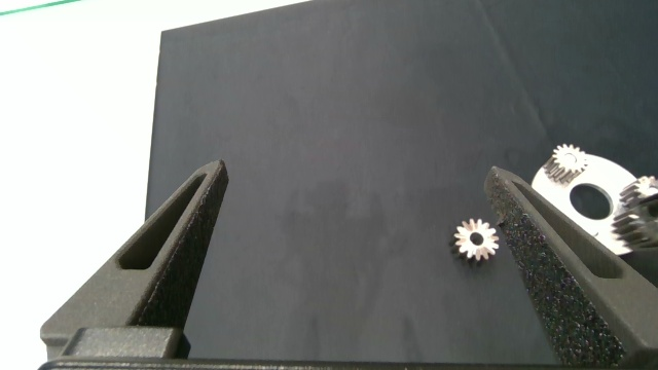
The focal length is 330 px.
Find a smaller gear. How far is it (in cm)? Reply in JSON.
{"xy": [476, 236], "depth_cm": 40.3}
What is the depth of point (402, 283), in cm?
40.8
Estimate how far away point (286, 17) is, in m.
0.625
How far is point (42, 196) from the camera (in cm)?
49.7
